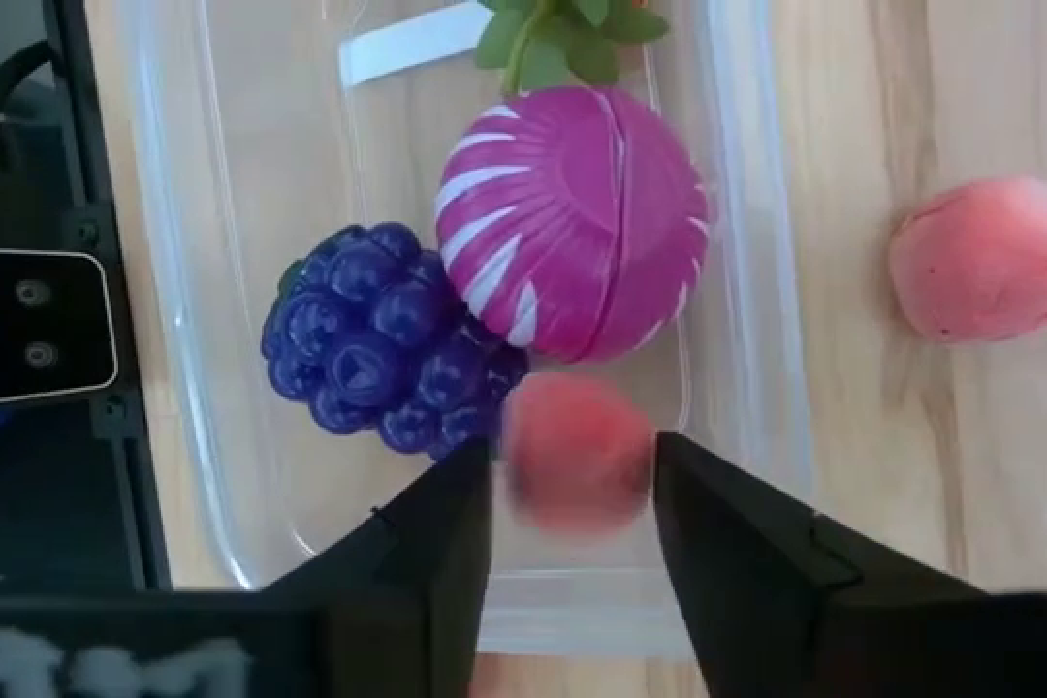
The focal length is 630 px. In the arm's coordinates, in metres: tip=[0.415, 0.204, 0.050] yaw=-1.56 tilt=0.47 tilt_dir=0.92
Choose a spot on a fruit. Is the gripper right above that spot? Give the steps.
Fruit: at (1001, 254)
Spot straight below the gripper: (572, 459)
Error right in the picture: about 0.067 m
Error up in the picture: about 0.035 m
Picture right, in the arm's axes = (cos(yaw), sin(yaw)) = (cos(-1.56), sin(-1.56)) = (0.011, -1.000)
Picture up, in the arm's axes = (-sin(yaw), cos(yaw)) = (1.000, 0.011)
Move = error right * picture right + error up * picture up = 0.067 * (0.011, -1.000) + 0.035 * (1.000, 0.011) = (0.036, -0.067) m
Target = tip + move = (0.415, 0.204) + (0.036, -0.067) = (0.451, 0.137) m
Length of the move = sqrt(0.036^2 + (-0.067)^2) = 0.076 m
Lined up (within 0.02 m)? 0.076 >= 0.02, so no
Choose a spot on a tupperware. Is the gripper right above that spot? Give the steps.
Tupperware: at (307, 97)
Spot straight below the gripper: (572, 459)
Error right in the picture: about -0.091 m
Error up in the picture: about 0.085 m
Picture right, in the arm's axes = (cos(yaw), sin(yaw)) = (cos(-1.56), sin(-1.56)) = (0.011, -1.000)
Picture up, in the arm's axes = (-sin(yaw), cos(yaw)) = (1.000, 0.011)
Move = error right * picture right + error up * picture up = -0.091 * (0.011, -1.000) + 0.085 * (1.000, 0.011) = (0.084, 0.092) m
Target = tip + move = (0.415, 0.204) + (0.084, 0.092) = (0.499, 0.296) m
Length of the move = sqrt(0.084^2 + 0.092^2) = 0.125 m
Lined up (within 0.02 m)? 0.125 >= 0.02, so no
